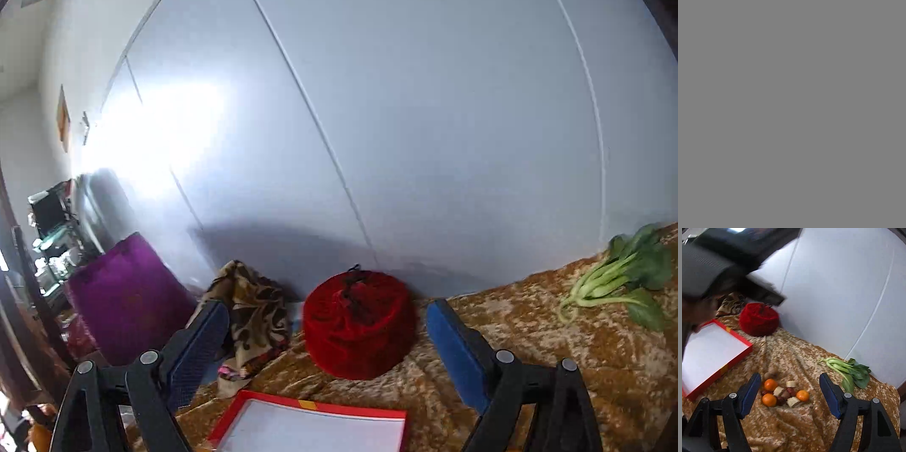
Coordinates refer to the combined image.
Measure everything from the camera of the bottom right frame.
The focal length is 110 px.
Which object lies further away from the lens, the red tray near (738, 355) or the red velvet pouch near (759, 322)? That would be the red velvet pouch.
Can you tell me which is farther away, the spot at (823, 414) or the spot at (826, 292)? The spot at (826, 292) is farther.
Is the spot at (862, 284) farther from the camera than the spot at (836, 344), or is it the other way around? The farther one is the spot at (836, 344).
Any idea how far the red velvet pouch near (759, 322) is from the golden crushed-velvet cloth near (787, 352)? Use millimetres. Looks like 152 millimeters.
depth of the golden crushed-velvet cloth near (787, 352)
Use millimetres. The depth is 367 millimeters.
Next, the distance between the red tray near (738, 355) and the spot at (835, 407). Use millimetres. It's about 277 millimeters.
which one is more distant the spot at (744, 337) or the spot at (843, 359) The spot at (843, 359) is the more distant one.
